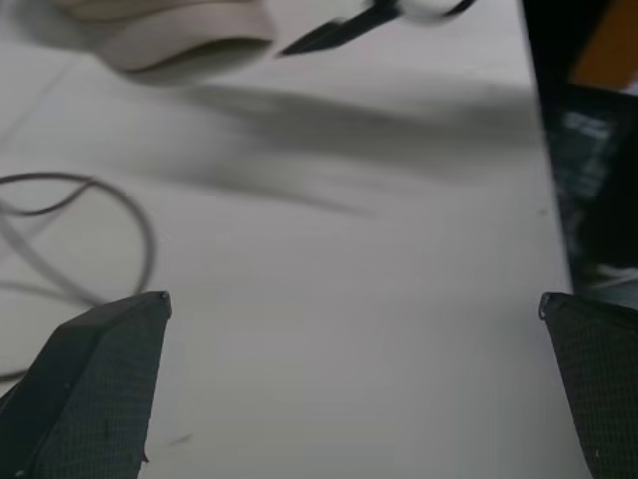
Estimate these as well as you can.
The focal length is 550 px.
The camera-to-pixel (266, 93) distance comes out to 43.7 centimeters.
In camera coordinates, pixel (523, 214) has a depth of 37.1 centimeters.
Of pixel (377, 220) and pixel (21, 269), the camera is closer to pixel (21, 269).
